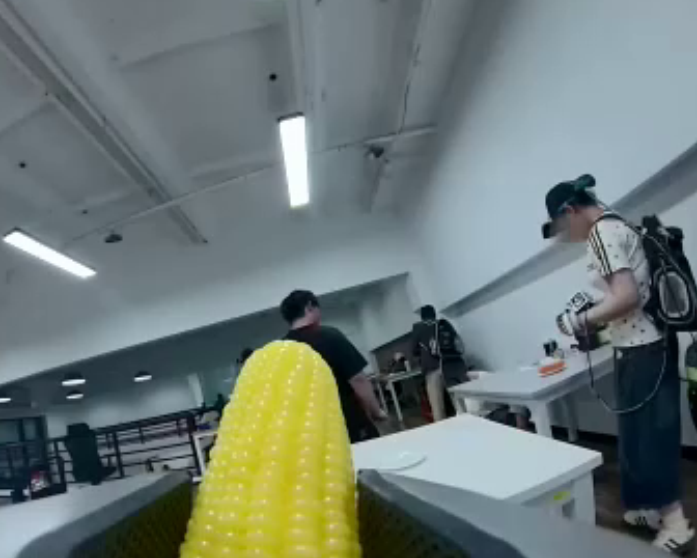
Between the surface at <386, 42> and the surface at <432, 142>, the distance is 1.18 m.
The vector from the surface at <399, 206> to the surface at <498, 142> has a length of 2.25 m.
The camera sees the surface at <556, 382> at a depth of 1.39 m.
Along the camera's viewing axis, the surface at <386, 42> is 2.41 m out.
